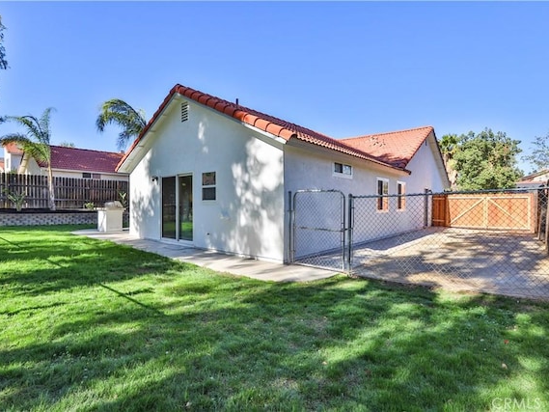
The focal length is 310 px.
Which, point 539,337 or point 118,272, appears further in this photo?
point 118,272

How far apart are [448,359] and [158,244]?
895cm

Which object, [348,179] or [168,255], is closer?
[168,255]

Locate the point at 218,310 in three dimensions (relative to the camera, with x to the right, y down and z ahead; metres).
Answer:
(-0.74, 1.37, 4.10)

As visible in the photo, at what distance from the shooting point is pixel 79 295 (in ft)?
14.9

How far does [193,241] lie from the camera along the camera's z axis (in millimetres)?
9456

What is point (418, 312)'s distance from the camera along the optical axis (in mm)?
4071

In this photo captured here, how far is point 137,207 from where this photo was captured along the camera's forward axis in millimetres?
11785

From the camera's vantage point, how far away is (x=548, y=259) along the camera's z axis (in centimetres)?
775

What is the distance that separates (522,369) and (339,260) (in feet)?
16.6

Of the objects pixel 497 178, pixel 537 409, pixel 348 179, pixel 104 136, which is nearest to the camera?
pixel 537 409

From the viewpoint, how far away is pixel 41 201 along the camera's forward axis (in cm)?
1713

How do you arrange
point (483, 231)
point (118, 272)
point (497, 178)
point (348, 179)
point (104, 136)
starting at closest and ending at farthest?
point (118, 272)
point (348, 179)
point (483, 231)
point (104, 136)
point (497, 178)

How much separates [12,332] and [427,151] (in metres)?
18.7

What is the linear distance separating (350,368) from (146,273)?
4583 mm

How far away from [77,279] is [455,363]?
5.70 m

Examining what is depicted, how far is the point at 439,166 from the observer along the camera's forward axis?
19430mm

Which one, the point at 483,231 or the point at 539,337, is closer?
the point at 539,337

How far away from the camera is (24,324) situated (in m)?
3.44

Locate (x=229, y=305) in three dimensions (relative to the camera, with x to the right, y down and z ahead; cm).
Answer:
(-63, 137, 430)

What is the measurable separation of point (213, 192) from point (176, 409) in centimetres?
705

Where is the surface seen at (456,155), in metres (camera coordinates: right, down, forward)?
(14.66, -4.04, 25.28)

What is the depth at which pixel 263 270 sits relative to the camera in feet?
21.5
